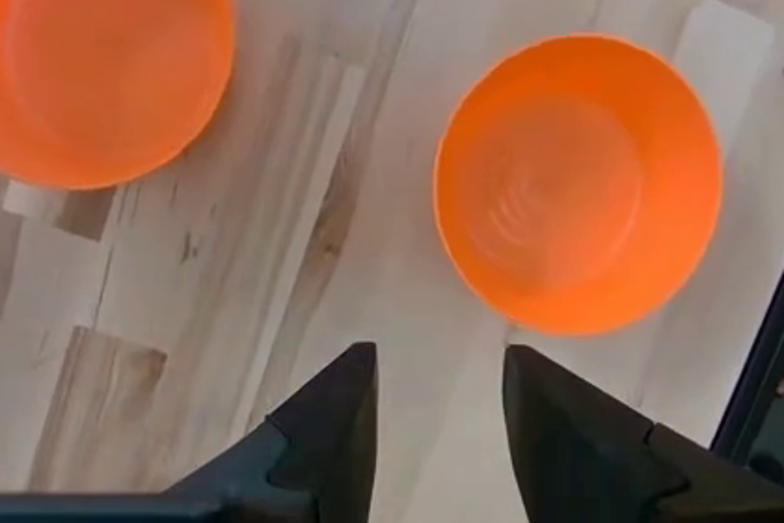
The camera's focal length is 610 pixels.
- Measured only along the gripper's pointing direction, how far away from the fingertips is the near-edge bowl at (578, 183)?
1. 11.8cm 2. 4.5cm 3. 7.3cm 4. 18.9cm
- 4
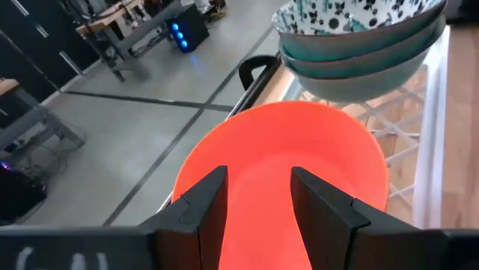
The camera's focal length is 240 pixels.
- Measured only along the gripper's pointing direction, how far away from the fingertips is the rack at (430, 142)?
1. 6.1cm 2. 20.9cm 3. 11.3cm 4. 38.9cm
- 1
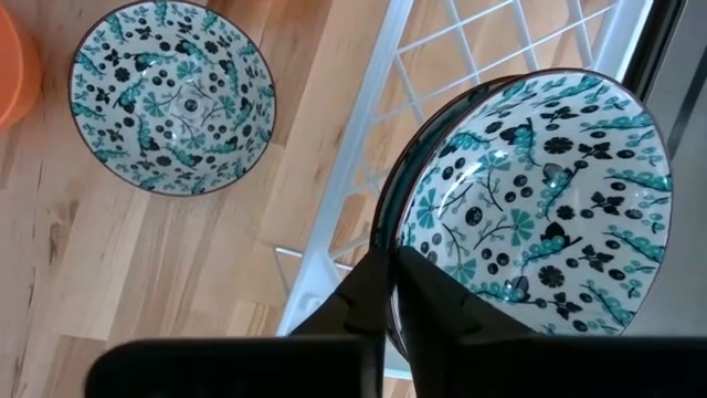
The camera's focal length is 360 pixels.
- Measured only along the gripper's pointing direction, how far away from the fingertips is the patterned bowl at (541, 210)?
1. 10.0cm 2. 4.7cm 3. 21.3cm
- 2
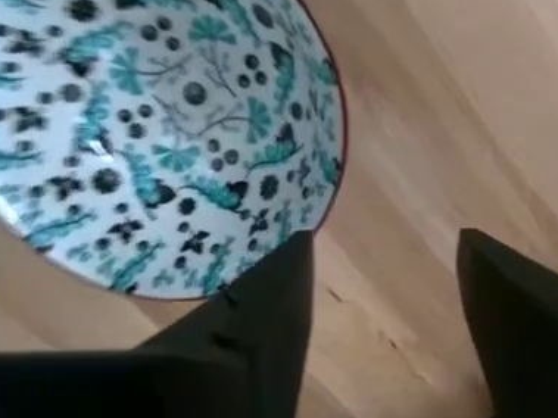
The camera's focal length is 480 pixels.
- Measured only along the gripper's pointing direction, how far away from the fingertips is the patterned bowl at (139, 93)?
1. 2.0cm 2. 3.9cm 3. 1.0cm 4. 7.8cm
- 4
